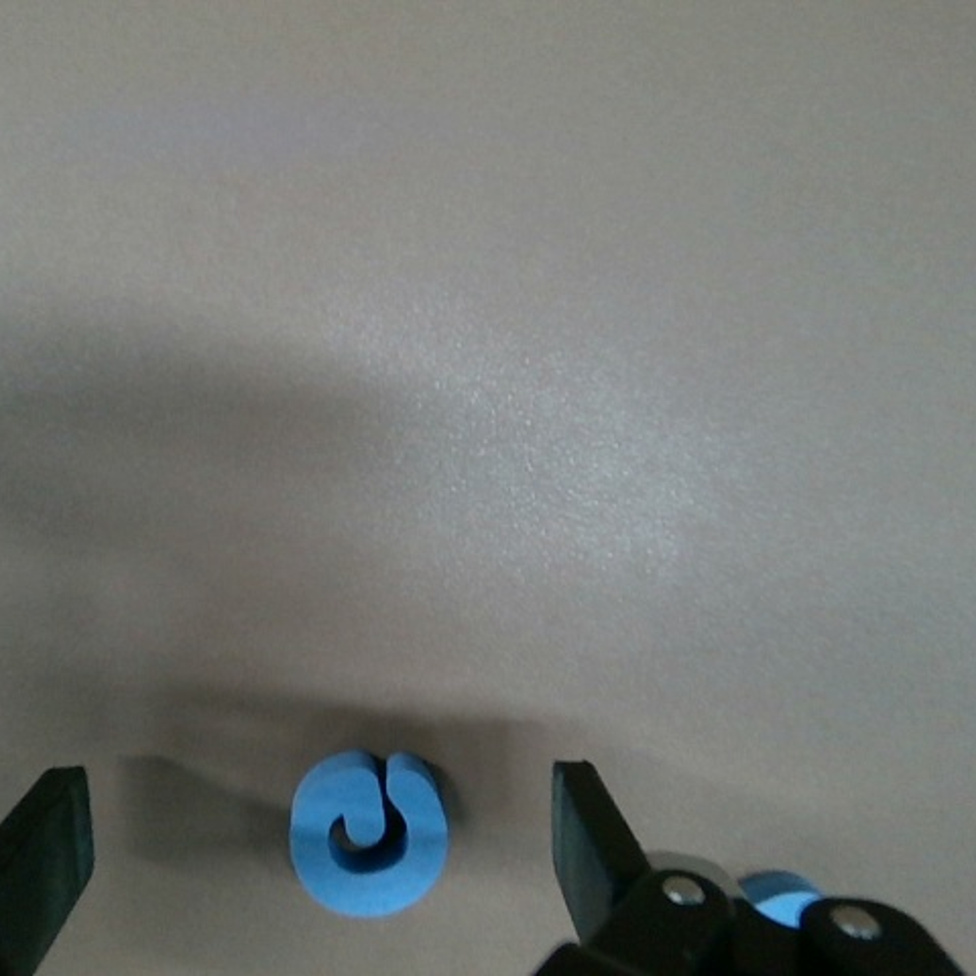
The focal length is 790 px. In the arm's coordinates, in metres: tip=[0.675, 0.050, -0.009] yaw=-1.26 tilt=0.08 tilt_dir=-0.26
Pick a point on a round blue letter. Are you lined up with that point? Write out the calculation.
Round blue letter: at (367, 830)
Spot straight below the gripper: (322, 777)
Error right in the image ≈ 0.010 m
Error up in the image ≈ -0.006 m
Image right, in the arm's axes = (cos(yaw), sin(yaw)) = (cos(-1.26), sin(-1.26)) = (0.306, -0.952)
Image up, in the arm's axes = (-sin(yaw), cos(yaw)) = (0.952, 0.306)
Move = error right × image right + error up × image up = 0.010 × (0.306, -0.952) + (-0.006) × (0.952, 0.306) = (-0.003, -0.011) m
New position = tip + move = (0.675, 0.050) + (-0.003, -0.011) = (0.672, 0.039) m
Length of the move = √((-0.003)² + (-0.011)²) = 0.011 m
Lined up (within 0.02 m)? 0.011 < 0.02, so yes
